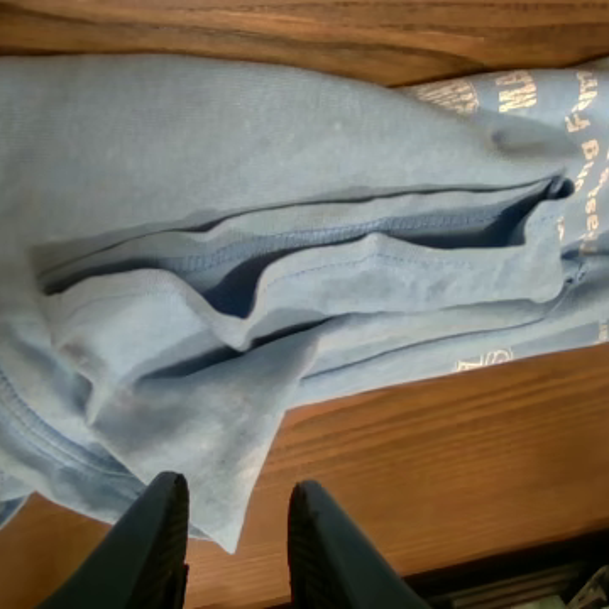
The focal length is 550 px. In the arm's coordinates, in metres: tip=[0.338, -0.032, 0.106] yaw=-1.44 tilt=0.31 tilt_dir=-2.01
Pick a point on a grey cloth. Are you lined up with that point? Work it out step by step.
Grey cloth: pixel (175, 246)
Where the gripper would land: (158, 240)
Gap right in the picture ≈ 0.005 m
Gap up in the picture ≈ -0.003 m
Picture right, in the arm's axes = (cos(yaw), sin(yaw)) = (cos(-1.44), sin(-1.44)) = (0.130, -0.991)
Picture up, in the arm's axes = (-sin(yaw), cos(yaw)) = (0.991, 0.130)
Move = gap right × picture right + gap up × picture up = 0.005 × (0.130, -0.991) + (-0.003) × (0.991, 0.130) = (-0.002, -0.005) m
Goal = tip + move = (0.338, -0.032) + (-0.002, -0.005) = (0.336, -0.037) m
Length of the move = √((-0.002)² + (-0.005)²) = 0.005 m
Lined up (within 0.02 m)? 0.005 < 0.02, so yes
